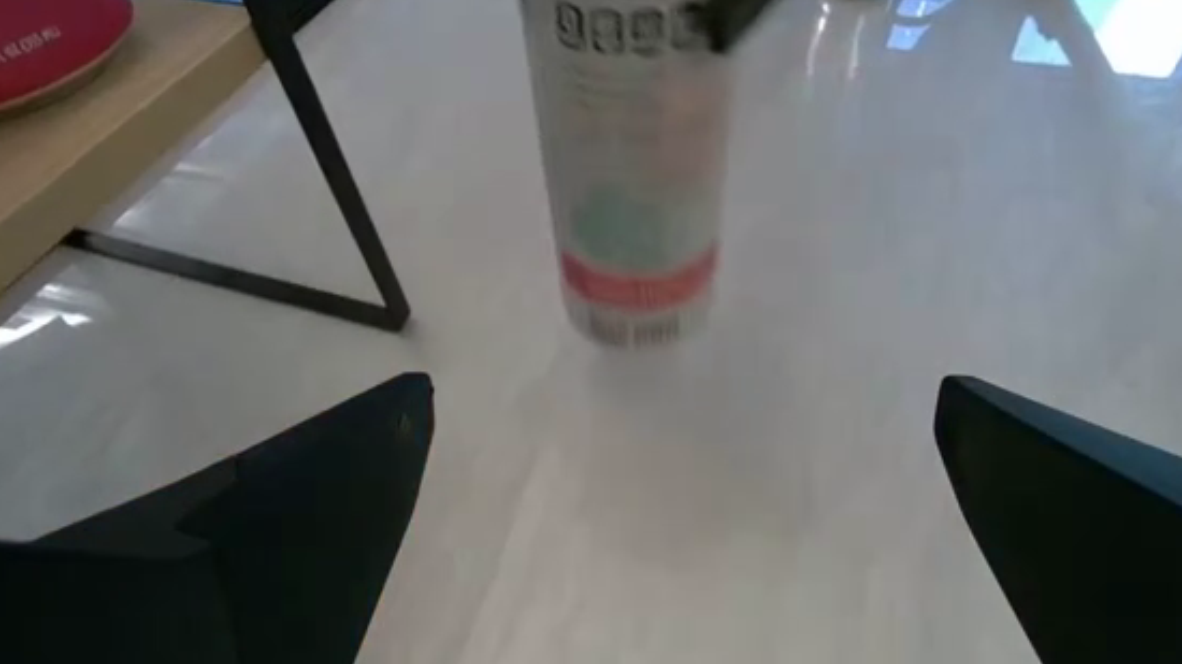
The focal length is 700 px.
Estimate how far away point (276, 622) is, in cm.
7.0
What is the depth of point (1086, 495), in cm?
7.4
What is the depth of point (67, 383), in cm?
29.3
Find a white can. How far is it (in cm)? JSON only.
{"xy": [630, 78], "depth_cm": 16.2}
